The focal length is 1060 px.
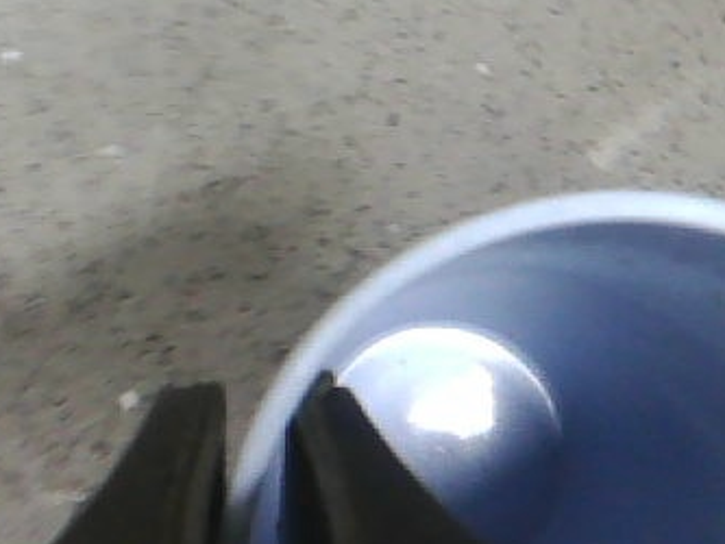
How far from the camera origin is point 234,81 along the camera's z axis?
272mm

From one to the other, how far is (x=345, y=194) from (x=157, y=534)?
0.191 metres

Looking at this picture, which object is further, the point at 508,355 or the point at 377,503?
the point at 508,355

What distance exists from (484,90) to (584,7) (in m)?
0.038

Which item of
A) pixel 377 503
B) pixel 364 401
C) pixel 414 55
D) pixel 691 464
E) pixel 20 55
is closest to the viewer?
pixel 377 503

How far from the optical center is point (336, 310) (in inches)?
4.70

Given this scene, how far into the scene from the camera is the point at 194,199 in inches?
10.39

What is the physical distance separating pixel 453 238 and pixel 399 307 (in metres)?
0.055

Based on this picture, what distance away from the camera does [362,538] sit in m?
0.086

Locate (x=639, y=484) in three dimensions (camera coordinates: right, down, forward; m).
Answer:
(0.043, 0.033, 0.175)

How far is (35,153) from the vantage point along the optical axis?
0.846 feet

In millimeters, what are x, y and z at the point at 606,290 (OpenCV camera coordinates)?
(35, 2, 158)

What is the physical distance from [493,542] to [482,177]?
115mm

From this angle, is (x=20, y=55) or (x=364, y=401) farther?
(x=20, y=55)

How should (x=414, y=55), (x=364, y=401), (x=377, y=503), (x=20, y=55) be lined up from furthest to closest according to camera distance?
(x=414, y=55), (x=20, y=55), (x=364, y=401), (x=377, y=503)

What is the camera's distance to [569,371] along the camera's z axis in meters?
0.183

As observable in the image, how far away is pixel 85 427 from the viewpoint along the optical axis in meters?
0.248

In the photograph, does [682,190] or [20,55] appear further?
[682,190]

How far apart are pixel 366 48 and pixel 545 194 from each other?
6.0 centimetres

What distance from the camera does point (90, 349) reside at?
0.252 meters

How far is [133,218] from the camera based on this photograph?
0.260m

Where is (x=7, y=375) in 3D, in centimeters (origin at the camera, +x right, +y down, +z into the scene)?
(-8.3, 2.5, 24.6)

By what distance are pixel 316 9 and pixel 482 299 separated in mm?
131
